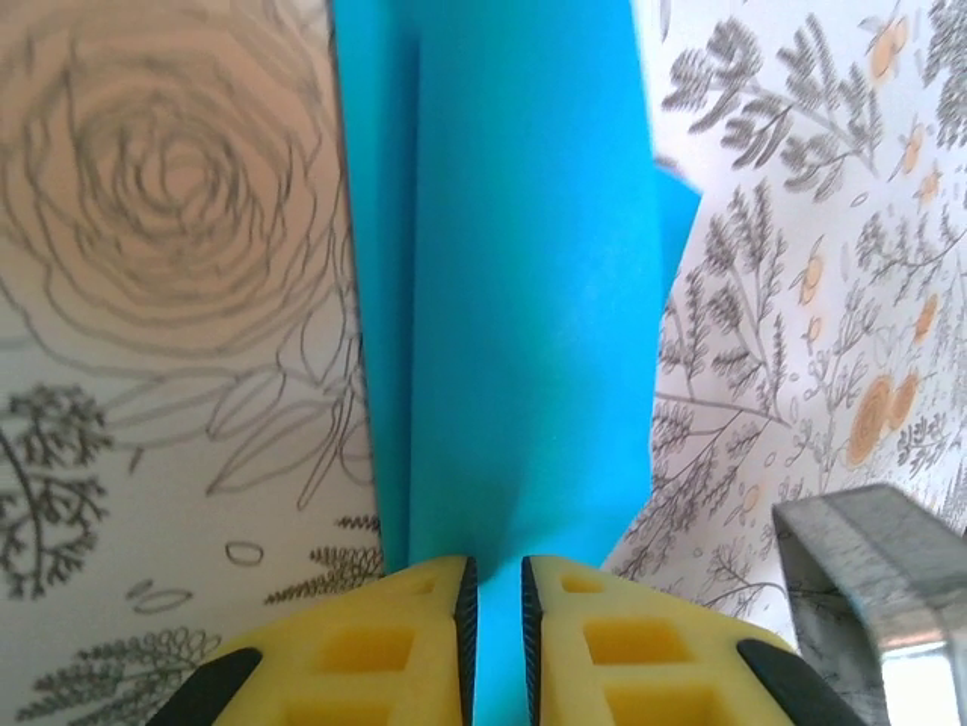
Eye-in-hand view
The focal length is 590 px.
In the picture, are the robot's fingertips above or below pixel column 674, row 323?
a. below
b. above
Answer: a
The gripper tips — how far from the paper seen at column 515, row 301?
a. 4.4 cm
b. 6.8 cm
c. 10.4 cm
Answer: a
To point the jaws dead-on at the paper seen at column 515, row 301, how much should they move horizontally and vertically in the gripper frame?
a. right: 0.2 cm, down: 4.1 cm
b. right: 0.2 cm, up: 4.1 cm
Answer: b
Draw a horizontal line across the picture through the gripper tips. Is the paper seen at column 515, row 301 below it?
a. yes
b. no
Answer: b
